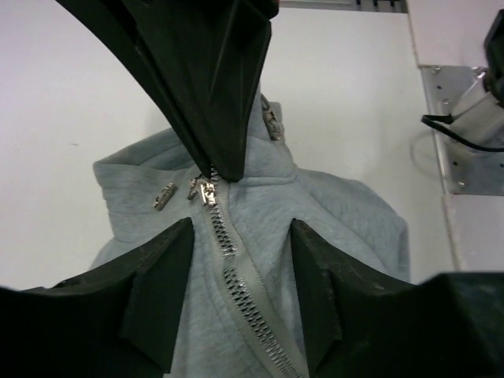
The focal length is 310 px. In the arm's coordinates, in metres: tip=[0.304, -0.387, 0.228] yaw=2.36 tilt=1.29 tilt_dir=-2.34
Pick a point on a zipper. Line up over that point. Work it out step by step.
Zipper: pixel (244, 291)
Where the gripper would land: (241, 227)
Offset right in the picture ≈ 0.002 m
Offset up in the picture ≈ -0.030 m
Picture right, in the arm's axes = (cos(yaw), sin(yaw)) = (cos(2.36), sin(2.36)) = (-0.710, 0.704)
Picture up, in the arm's axes = (-sin(yaw), cos(yaw)) = (-0.704, -0.710)
Move = offset right × picture right + offset up × picture up = 0.002 × (-0.710, 0.704) + (-0.030) × (-0.704, -0.710) = (0.020, 0.023) m
Target = tip + move = (0.304, -0.387) + (0.020, 0.023) = (0.324, -0.364) m
Length of the move = √(0.020² + 0.023²) = 0.030 m
Lined up already (within 0.02 m)? 0.030 ≥ 0.02, so no
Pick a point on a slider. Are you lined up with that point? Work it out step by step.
Slider: pixel (209, 193)
Where the gripper would land: (241, 227)
Offset right in the picture ≈ -0.014 m
Offset up in the picture ≈ 0.014 m
Picture right, in the arm's axes = (cos(yaw), sin(yaw)) = (cos(2.36), sin(2.36)) = (-0.710, 0.704)
Picture up, in the arm's axes = (-sin(yaw), cos(yaw)) = (-0.704, -0.710)
Move = offset right × picture right + offset up × picture up = -0.014 × (-0.710, 0.704) + 0.014 × (-0.704, -0.710) = (0.000, -0.020) m
Target = tip + move = (0.304, -0.387) + (0.000, -0.020) = (0.304, -0.407) m
Length of the move = √(0.000² + (-0.020)²) = 0.02000 m
Lined up (within 0.02 m)? 0.02000 ≥ 0.02, so no
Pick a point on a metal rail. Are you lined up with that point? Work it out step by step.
Metal rail: pixel (472, 175)
Where the gripper would land: (241, 227)
Offset right in the picture ≈ 0.276 m
Offset up in the picture ≈ 0.128 m
Picture right, in the arm's axes = (cos(yaw), sin(yaw)) = (cos(2.36), sin(2.36)) = (-0.710, 0.704)
Picture up, in the arm's axes = (-sin(yaw), cos(yaw)) = (-0.704, -0.710)
Move = offset right × picture right + offset up × picture up = 0.276 × (-0.710, 0.704) + 0.128 × (-0.704, -0.710) = (-0.286, 0.103) m
Target = tip + move = (0.304, -0.387) + (-0.286, 0.103) = (0.018, -0.284) m
Length of the move = √((-0.286)² + 0.103²) = 0.304 m
Lined up (within 0.02 m)? 0.304 ≥ 0.02, so no
